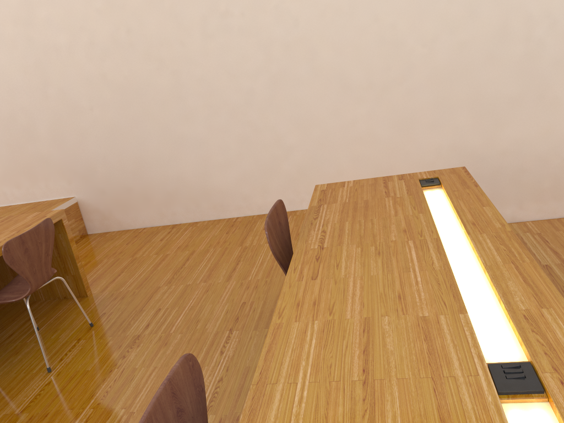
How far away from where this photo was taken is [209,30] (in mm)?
3783

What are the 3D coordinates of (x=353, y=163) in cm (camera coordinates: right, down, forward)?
(58, -39, 396)

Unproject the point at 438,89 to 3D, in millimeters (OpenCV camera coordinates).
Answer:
(1173, -916, 3669)

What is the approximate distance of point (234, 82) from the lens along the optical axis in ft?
12.8

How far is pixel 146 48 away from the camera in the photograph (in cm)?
391

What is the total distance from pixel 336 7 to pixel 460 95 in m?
1.13

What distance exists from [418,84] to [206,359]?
101 inches

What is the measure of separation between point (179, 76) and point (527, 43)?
2613 millimetres

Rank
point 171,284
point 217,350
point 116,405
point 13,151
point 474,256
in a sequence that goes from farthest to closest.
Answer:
point 13,151 → point 171,284 → point 217,350 → point 116,405 → point 474,256

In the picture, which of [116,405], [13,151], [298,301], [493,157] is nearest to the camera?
[298,301]

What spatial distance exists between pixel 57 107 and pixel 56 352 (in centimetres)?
240

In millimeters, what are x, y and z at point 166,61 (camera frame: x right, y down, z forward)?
(-926, -1200, 3920)

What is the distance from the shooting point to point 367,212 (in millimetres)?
2059

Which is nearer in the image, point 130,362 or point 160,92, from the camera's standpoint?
point 130,362

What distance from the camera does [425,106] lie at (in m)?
3.72

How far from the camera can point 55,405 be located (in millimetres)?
2183

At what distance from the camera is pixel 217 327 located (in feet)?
8.44

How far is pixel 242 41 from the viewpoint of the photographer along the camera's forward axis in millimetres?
3774

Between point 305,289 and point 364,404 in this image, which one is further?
point 305,289

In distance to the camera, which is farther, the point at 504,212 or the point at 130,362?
the point at 504,212

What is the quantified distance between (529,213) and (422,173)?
1.91 metres

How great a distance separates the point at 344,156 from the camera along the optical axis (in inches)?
156

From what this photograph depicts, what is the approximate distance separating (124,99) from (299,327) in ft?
10.9
